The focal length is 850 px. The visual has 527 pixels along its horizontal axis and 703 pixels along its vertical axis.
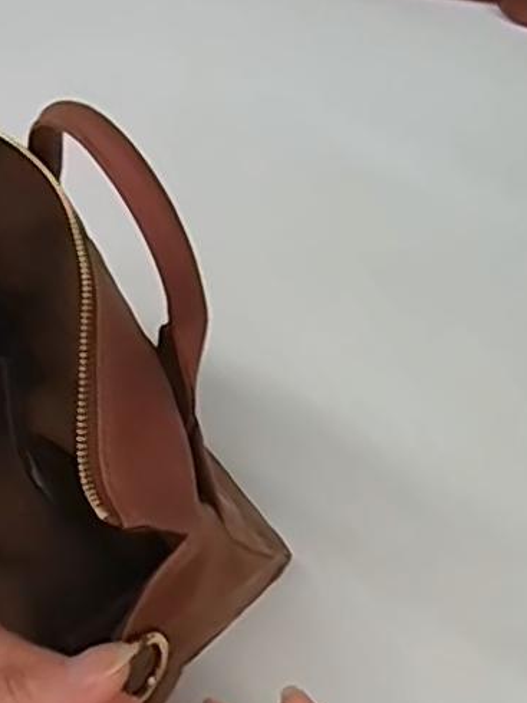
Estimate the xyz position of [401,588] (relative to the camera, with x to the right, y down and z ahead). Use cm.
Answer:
(7.3, 12.8, 49.2)

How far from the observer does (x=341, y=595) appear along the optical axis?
485 mm

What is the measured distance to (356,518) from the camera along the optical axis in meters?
0.503

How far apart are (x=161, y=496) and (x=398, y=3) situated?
53.3cm

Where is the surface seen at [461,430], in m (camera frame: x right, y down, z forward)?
(0.118, 0.046, 0.538)

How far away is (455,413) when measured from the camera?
54.4 centimetres

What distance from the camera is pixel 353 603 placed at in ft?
1.591

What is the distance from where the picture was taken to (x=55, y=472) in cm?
38.5

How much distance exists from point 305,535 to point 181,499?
0.629 feet

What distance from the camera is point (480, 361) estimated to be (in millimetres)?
565

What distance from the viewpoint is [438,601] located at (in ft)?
1.611

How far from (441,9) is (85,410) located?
532mm

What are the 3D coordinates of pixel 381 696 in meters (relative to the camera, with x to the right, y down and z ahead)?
(0.058, 0.175, 0.467)

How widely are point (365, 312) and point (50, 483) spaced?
268 mm

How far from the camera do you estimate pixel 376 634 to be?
0.481m
